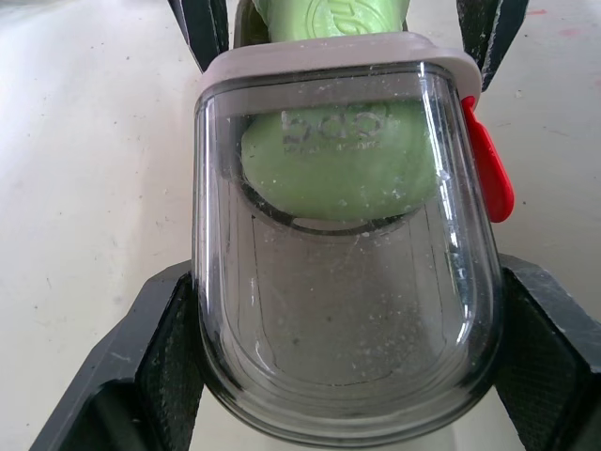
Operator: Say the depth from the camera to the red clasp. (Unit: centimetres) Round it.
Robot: Looks like 9 centimetres.
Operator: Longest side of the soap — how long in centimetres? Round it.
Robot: Best guess, 4 centimetres.
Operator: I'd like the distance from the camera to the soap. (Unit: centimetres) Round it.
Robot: About 8 centimetres from the camera.
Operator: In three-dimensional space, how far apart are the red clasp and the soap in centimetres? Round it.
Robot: roughly 4 centimetres
